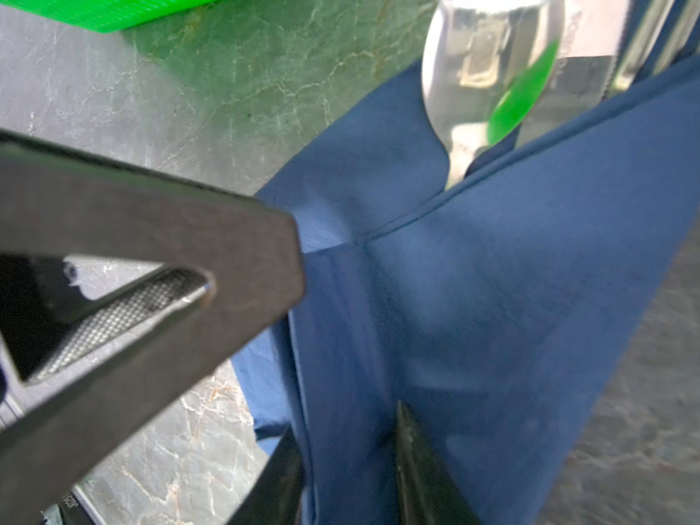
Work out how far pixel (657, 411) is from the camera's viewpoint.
7.4 centimeters.
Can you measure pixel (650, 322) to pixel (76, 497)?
41.9 centimeters.
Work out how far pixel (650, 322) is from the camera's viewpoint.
7.3 centimeters.
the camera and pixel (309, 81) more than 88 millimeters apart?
Yep.
